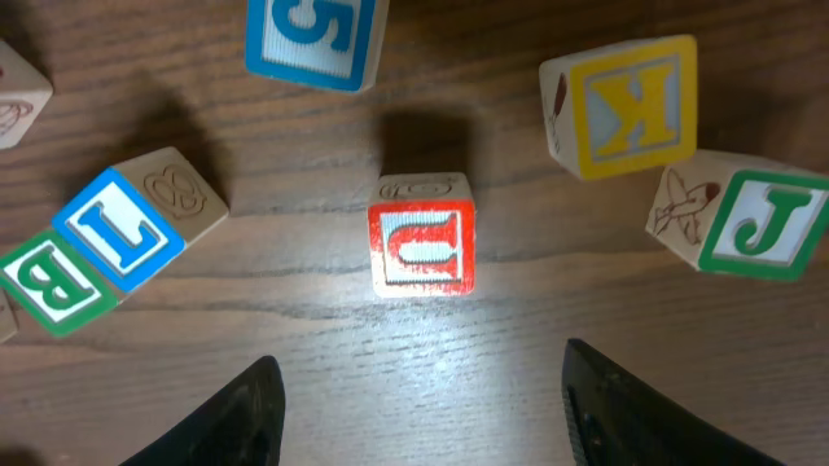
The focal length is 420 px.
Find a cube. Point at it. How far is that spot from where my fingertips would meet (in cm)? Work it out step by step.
Where the fingertips would meet: pixel (409, 385), depth ≈ 9.5 cm
Cube: pixel (617, 88), depth ≈ 10.2 cm
Ahead = object depth - fingertip depth = 10.2 - 9.5 = 0.7 cm
Right of the fingertips ≈ 5.1 cm
Down from the fingertips ≈ -7.0 cm
Straight-line distance = sqrt(ahead^2 + right^2 + down^2) = sqrt(0.7^2 + 5.1^2 + (-7.0)^2) = 8.7 cm
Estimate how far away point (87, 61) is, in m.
0.13
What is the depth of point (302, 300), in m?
0.16
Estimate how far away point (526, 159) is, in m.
0.14
